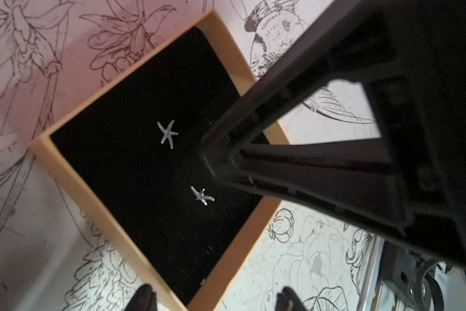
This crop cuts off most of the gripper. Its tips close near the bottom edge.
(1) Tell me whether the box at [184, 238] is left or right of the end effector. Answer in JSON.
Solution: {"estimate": "left"}
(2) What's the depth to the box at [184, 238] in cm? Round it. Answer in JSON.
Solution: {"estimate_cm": 14}
